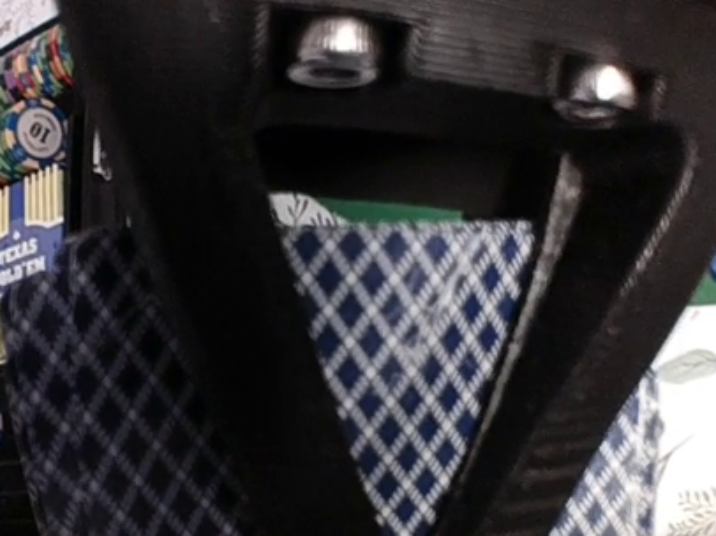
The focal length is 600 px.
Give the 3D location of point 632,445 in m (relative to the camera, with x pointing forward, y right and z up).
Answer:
(0.078, 0.040, -0.025)

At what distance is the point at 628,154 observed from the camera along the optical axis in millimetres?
51

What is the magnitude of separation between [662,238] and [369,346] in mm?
31

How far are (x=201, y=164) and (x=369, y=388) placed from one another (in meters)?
0.03

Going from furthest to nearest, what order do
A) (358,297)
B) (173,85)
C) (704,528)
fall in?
1. (704,528)
2. (358,297)
3. (173,85)

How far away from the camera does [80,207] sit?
252mm

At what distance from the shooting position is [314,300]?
0.196 feet

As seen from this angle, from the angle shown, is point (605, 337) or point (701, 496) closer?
point (605, 337)

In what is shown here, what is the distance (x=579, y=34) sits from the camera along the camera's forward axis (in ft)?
0.14

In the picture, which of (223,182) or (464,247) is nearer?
(223,182)

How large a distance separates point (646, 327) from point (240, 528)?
0.160 feet

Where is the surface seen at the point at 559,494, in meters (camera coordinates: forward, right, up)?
(0.061, 0.022, -0.025)

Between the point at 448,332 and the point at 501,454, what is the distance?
0.047 feet

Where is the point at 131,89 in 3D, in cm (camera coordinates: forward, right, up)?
(3.9, -1.6, 1.3)

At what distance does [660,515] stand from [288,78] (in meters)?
0.21

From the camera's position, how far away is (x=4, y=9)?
14.78 inches

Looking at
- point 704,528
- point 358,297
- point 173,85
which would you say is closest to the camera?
point 173,85

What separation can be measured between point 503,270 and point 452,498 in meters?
0.03

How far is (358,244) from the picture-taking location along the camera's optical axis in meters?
0.06

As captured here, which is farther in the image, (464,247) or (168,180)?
(464,247)

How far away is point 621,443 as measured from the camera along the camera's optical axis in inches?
3.05

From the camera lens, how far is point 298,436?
52 mm

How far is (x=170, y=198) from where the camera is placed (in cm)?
4.2
